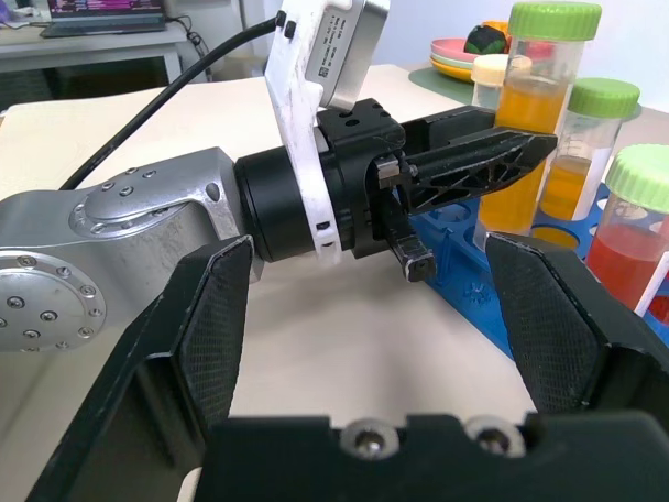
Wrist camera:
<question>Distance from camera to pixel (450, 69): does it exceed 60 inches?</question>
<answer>no</answer>
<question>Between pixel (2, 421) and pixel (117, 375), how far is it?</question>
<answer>7.3 inches</answer>
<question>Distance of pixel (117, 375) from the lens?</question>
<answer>2.4 inches</answer>
